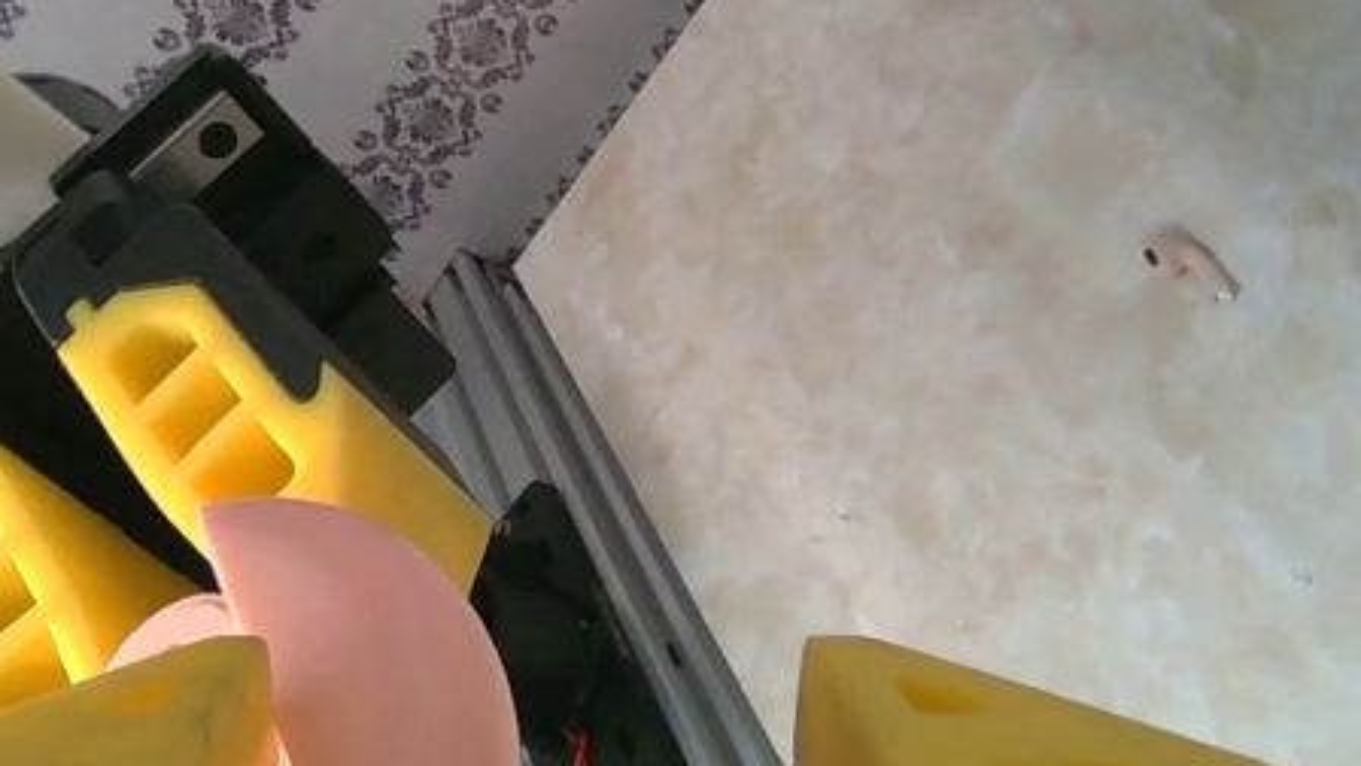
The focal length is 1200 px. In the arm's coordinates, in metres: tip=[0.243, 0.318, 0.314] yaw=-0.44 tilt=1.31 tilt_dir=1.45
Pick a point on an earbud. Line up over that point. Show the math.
Earbud: at (1195, 262)
Where the gripper would land: below the picture
Gap right in the picture ≈ -0.018 m
Gap up in the picture ≈ 0.210 m
Picture right, in the arm's axes = (cos(yaw), sin(yaw)) = (cos(-0.44), sin(-0.44)) = (0.905, -0.426)
Picture up, in the arm's axes = (-sin(yaw), cos(yaw)) = (0.426, 0.905)
Move = gap right · picture right + gap up · picture up = -0.018 · (0.905, -0.426) + 0.210 · (0.426, 0.905) = (0.073, 0.198) m
Goal = tip + move = (0.243, 0.318) + (0.073, 0.198) = (0.316, 0.516) m
Length of the move = √(0.073² + 0.198²) = 0.211 m
Lined up to begin with (within 0.02 m)? 0.211 ≥ 0.02, so no
